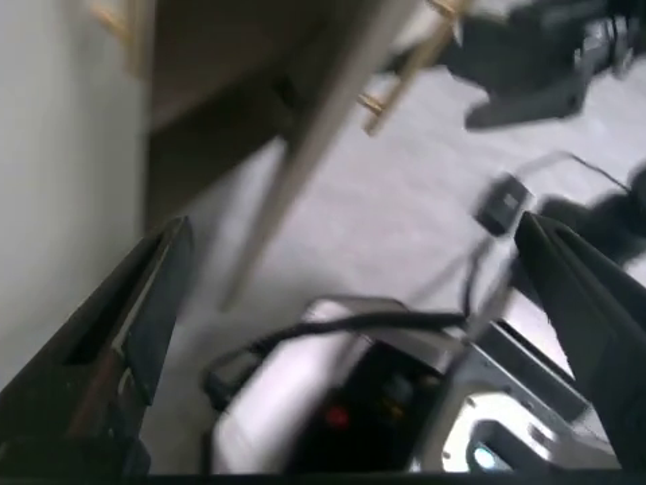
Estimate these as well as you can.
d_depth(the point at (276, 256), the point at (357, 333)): 8.5 inches
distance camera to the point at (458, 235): 43.6 inches
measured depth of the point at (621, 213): 18.8 inches
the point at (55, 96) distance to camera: 10.6 inches
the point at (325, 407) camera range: 22.7 inches
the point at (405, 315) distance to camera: 26.8 inches
